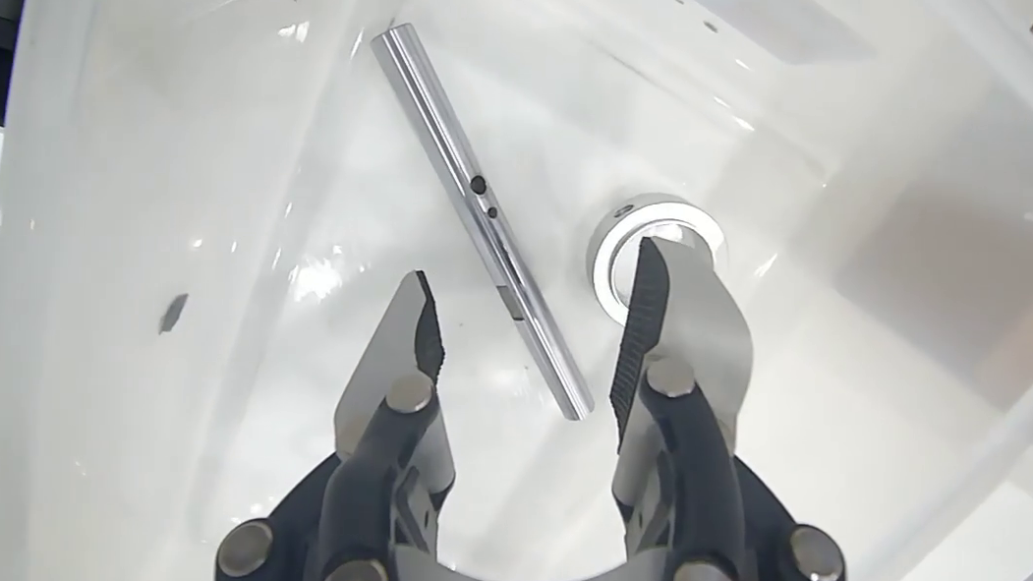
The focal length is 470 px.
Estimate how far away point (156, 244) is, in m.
0.16
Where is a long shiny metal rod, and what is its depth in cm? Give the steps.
Location: (472, 207)
Opposite edges: (388, 29), (577, 420)
Span in the image = √((577 - 388)² + (420 - 29)²) = 434 px
Real span ≈ 16.6 cm
Depth = focal length · real span / span in the image = 470 · 16.6 / 434 = 18.0 cm
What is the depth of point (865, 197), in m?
0.18
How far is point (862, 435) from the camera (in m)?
0.23
